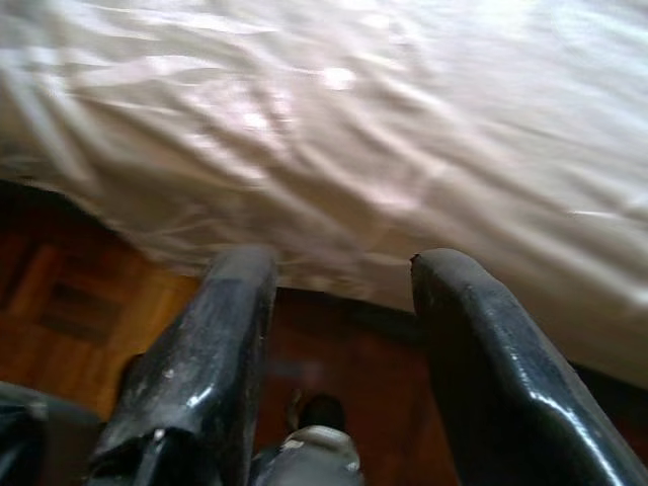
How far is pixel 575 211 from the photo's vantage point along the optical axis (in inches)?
13.10

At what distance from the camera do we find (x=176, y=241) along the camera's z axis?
1.524ft

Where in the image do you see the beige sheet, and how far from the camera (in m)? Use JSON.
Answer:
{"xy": [404, 133], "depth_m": 0.331}

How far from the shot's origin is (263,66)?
33.0cm

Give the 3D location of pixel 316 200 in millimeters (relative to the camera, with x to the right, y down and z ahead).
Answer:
(-3, -34, 352)

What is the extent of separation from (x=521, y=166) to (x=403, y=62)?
133 mm

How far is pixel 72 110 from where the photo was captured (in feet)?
1.075

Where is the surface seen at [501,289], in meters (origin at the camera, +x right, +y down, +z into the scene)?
(0.033, 0.009, 0.074)

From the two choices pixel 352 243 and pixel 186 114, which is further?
pixel 352 243

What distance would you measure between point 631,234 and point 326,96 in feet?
0.921

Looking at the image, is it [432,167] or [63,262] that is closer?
[432,167]

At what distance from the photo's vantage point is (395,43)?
0.347 m

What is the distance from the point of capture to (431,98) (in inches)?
13.33

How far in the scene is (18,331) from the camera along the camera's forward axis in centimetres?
85.2

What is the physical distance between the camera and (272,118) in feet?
1.074

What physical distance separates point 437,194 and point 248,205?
0.172m

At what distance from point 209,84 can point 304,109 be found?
0.079 m

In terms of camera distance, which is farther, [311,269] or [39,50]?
[311,269]
